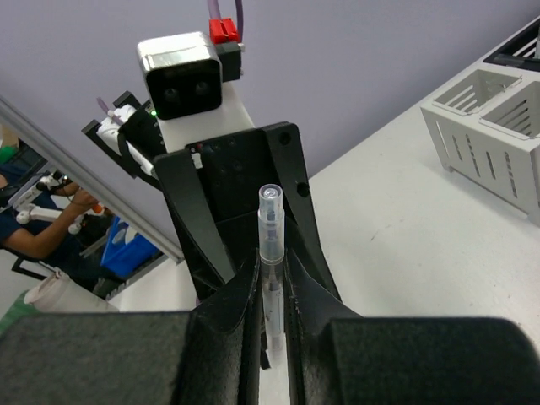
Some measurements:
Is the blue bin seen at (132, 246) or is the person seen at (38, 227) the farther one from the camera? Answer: the person
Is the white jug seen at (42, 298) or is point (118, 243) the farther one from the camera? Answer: point (118, 243)
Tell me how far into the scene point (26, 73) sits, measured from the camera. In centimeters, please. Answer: about 58.8 cm
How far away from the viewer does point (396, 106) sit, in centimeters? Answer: about 77.3 cm
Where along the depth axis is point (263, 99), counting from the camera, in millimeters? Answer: about 703 mm
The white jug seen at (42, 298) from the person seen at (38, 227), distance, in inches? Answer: about 33.6 in
